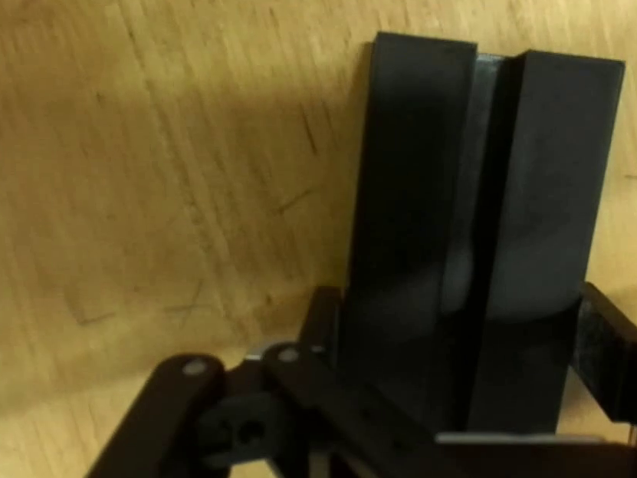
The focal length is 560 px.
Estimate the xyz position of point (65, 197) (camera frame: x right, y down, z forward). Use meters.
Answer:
(-0.068, -0.011, 0.155)

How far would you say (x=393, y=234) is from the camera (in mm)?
146

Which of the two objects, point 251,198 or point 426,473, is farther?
point 251,198

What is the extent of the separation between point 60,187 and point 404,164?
92mm

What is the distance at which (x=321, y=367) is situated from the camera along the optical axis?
4.48 inches

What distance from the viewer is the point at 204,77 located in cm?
15.0

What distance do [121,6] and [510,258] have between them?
120mm

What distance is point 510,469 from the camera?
88 millimetres

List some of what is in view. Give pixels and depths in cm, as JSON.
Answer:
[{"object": "grooved black bar", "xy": [418, 178], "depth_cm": 14.4}]

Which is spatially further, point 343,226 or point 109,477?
point 343,226

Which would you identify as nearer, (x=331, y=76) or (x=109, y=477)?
(x=109, y=477)

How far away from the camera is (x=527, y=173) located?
0.143 m

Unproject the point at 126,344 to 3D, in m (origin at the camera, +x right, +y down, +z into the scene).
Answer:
(-0.054, 0.030, 0.164)

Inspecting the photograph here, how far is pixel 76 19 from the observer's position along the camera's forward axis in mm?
146

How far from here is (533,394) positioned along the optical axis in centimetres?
15.1

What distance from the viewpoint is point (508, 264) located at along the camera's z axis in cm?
14.6

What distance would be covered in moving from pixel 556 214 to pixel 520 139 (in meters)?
0.022

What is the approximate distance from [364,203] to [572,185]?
55mm
